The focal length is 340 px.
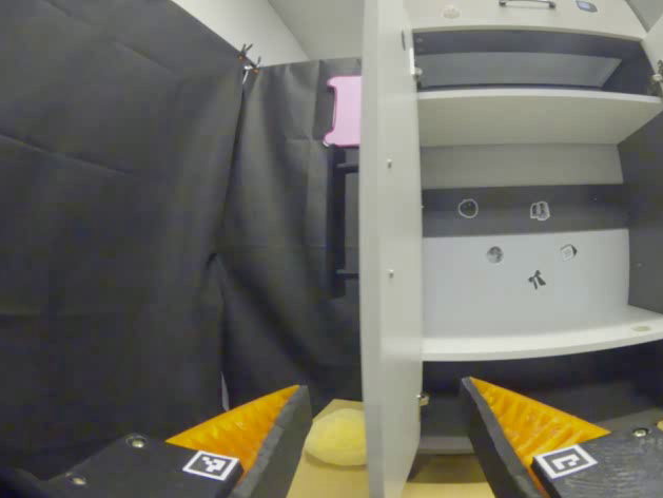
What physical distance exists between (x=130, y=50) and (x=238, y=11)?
1505 mm

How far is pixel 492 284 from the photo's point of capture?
71.6 centimetres

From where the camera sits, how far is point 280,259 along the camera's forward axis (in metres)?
1.13

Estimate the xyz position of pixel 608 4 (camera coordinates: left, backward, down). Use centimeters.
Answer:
(-54.7, -32.4, -56.4)

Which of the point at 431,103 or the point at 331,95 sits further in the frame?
the point at 331,95

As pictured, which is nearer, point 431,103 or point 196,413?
point 431,103

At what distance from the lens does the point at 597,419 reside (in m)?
0.42

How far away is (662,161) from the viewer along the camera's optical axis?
0.39 metres

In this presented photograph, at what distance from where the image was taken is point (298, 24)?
7.909 ft

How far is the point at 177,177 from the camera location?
0.99m

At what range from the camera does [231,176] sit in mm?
1207

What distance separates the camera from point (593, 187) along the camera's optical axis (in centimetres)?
61.5

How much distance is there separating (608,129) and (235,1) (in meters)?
2.36

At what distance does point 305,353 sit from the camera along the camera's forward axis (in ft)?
3.58

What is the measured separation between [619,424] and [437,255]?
606mm

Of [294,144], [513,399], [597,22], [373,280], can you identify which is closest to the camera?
[513,399]

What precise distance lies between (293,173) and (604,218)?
98.5cm

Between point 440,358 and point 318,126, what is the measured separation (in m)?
1.01

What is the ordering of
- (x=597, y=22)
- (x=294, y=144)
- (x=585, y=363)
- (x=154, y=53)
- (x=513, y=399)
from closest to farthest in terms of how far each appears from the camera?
1. (x=513, y=399)
2. (x=597, y=22)
3. (x=585, y=363)
4. (x=154, y=53)
5. (x=294, y=144)

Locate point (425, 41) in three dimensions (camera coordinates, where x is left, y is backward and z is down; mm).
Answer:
(-168, -521, -457)

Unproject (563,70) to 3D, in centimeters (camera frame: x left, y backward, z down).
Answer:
(-51.4, -52.6, -45.7)

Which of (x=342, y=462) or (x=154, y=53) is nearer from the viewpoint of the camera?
(x=342, y=462)

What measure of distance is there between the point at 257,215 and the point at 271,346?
51.6 centimetres
